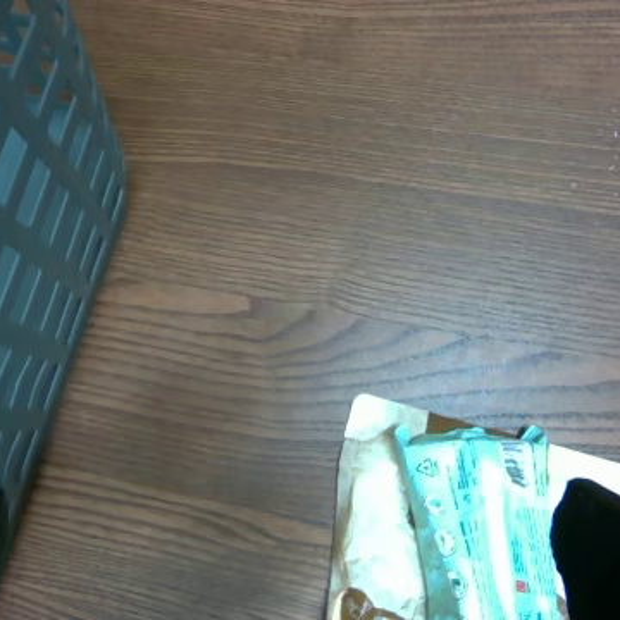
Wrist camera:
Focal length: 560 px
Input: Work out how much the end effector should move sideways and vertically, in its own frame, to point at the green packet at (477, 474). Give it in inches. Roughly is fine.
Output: right by 4 inches, then down by 5 inches
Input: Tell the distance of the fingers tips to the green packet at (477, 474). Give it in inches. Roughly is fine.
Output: 9 inches
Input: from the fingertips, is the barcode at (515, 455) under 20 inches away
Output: yes
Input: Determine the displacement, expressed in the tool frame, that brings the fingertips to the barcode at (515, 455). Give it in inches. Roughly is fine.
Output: right by 5 inches, then down by 5 inches, then forward by 6 inches
